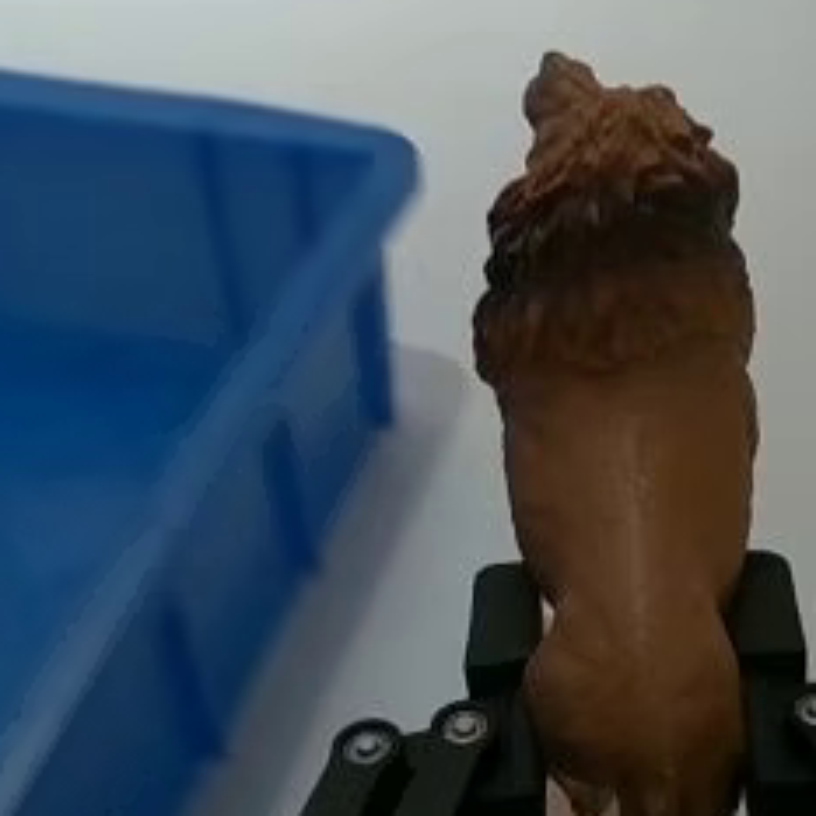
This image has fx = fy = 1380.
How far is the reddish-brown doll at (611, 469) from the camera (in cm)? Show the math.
Real size ≈ 2.9 cm
Edges: (506, 472), (754, 465)
Size in pixels = sqrt((754 - 506)^2 + (472 - 465)^2) = 248 px
Depth = focal length * real size / size in pixels = 1380 * 2.9 / 248 = 16.1 cm
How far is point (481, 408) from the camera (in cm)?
35.3
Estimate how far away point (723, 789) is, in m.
0.149
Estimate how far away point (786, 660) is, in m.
0.156
